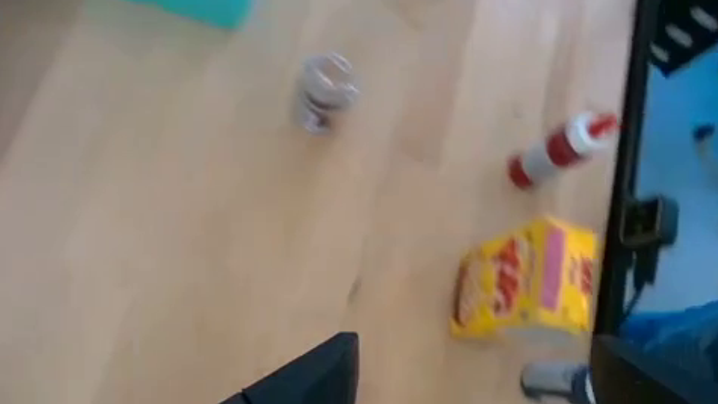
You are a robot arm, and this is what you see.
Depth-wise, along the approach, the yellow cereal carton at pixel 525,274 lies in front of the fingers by 20.5 cm.
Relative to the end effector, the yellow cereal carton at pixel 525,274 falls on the right.
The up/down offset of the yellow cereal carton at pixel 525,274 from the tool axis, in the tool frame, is 5.7 cm down.
